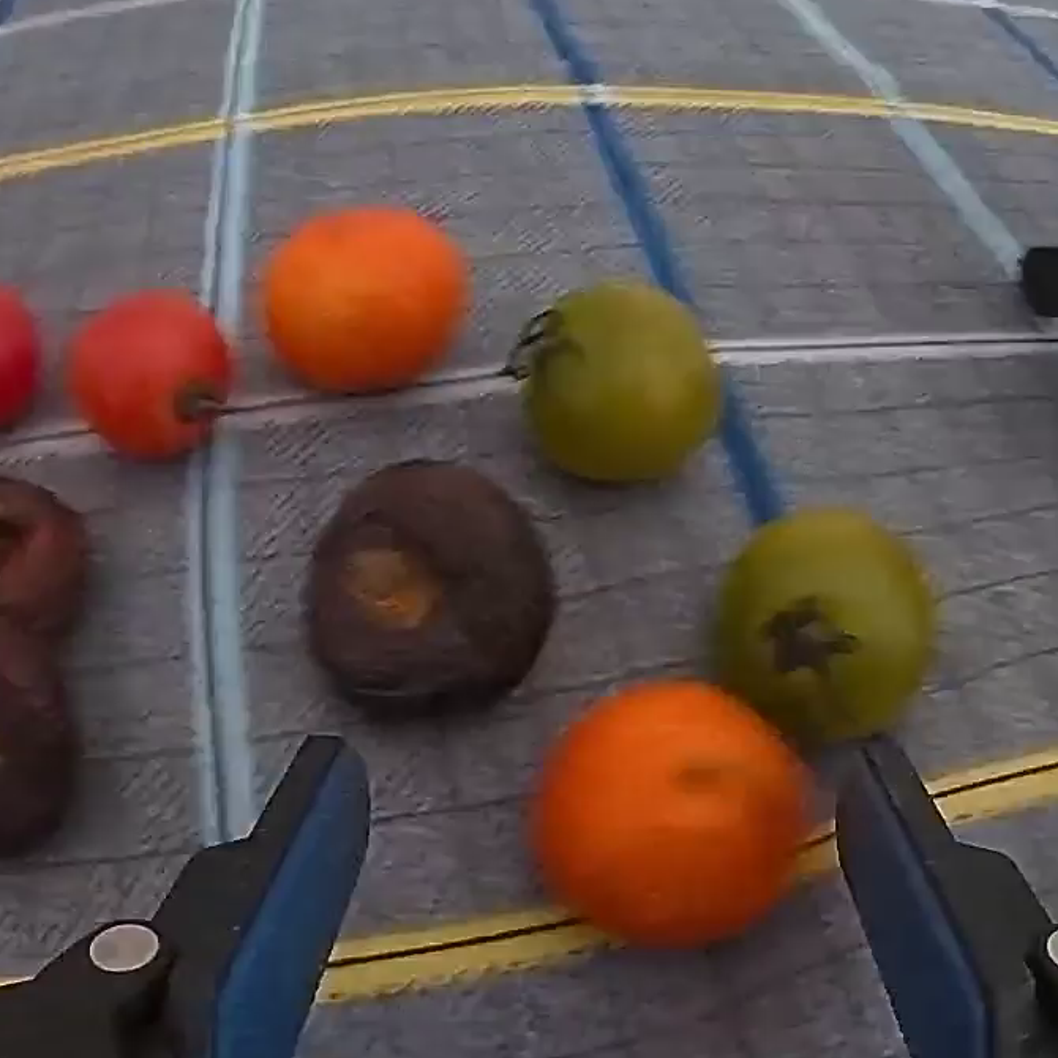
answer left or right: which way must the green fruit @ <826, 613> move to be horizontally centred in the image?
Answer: Left
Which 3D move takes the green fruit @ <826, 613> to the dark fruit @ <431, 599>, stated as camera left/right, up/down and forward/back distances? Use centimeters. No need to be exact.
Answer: Left by 6 cm / up by 0 cm / forward by 0 cm
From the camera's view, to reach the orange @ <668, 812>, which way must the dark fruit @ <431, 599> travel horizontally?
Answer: Right
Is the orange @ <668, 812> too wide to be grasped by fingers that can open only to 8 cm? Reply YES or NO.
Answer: NO
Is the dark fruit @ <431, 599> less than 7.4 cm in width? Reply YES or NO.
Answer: YES
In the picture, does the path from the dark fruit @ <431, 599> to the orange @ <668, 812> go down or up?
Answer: Down
